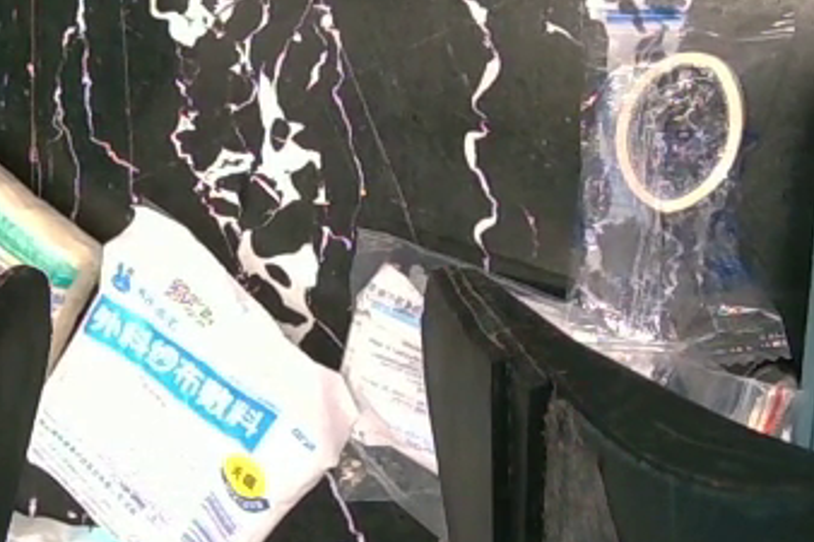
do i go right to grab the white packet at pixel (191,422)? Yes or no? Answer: No
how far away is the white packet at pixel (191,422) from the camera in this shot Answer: About 11.2 inches from the camera.
